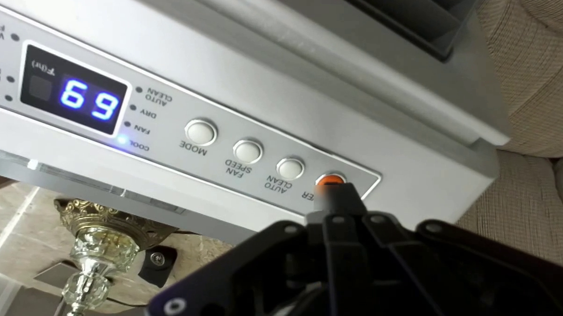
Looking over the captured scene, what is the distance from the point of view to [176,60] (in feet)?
0.482

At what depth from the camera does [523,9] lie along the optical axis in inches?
19.54

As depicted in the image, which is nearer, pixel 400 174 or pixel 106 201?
pixel 400 174

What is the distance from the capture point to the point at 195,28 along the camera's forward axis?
141 millimetres

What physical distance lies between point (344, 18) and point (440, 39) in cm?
8.3

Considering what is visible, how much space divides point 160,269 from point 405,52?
0.764 m

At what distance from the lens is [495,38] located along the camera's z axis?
1.713ft

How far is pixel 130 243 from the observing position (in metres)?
0.624

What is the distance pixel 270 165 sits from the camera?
0.183m

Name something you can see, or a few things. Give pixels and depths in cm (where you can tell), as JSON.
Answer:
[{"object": "orange power button", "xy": [329, 180]}, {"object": "lit blue display", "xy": [76, 91], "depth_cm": 15.2}]

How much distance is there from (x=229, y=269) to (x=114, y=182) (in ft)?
0.379

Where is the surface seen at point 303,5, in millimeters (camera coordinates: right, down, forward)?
(10, -70, 157)

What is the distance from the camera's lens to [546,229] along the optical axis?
2.195 ft

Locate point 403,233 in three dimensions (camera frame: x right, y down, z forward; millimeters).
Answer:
(42, 26, 119)

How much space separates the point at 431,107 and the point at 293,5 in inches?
3.45

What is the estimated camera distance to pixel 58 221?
2.322 ft

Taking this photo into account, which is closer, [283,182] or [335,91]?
[335,91]

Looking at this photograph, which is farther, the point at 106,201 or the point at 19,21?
the point at 106,201
